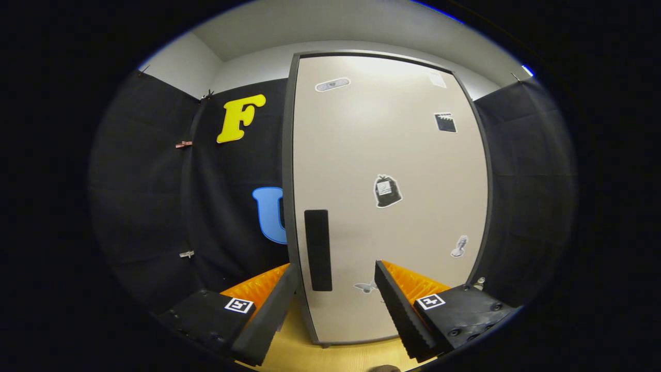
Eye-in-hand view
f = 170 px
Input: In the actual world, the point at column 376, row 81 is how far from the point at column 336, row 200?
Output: Roughly 25.5 cm.
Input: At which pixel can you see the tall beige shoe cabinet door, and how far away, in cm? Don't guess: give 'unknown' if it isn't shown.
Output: column 387, row 154, 23.8 cm
